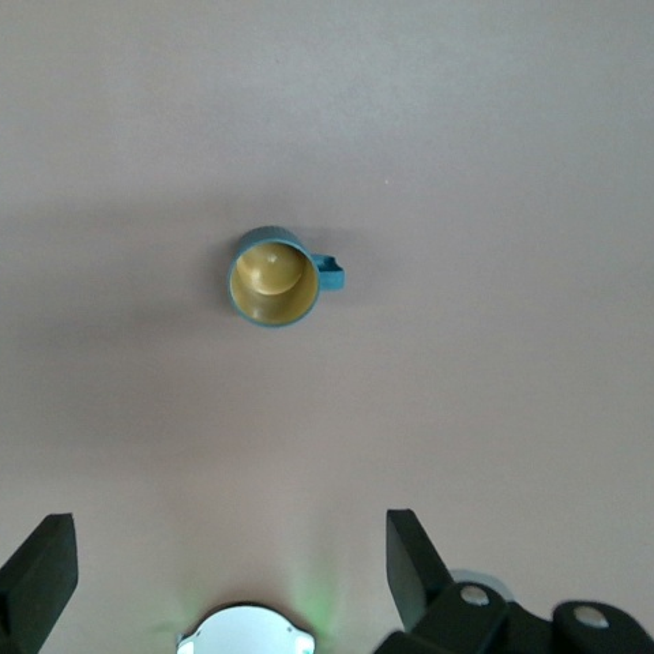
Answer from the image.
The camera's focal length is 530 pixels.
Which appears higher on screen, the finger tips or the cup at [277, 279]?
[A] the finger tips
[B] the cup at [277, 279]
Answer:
[B] the cup at [277, 279]
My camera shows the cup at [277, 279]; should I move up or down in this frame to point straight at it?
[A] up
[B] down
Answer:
[A] up
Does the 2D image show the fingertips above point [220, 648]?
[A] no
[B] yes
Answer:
[B] yes
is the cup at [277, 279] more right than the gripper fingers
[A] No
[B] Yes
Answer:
[B] Yes
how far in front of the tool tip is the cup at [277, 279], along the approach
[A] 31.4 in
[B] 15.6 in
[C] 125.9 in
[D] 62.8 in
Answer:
[B] 15.6 in
